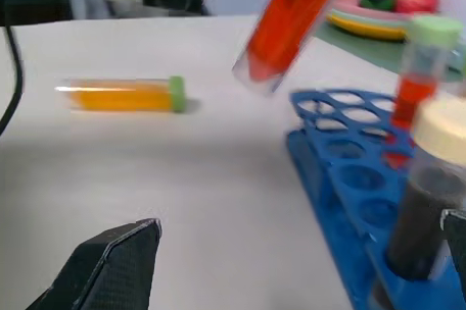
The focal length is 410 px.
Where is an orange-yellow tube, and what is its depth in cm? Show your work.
Position in the image: (122, 96)
Edges: (66, 94), (185, 94)
Span in the image = 185 − 66 = 119 px
Physical span ≈ 11.2 cm
Depth = focal length × physical span / span in the image = 410 × 11.2 / 119 = 38.6 cm
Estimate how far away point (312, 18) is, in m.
0.21
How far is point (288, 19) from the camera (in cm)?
21.2
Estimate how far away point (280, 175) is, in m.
0.31
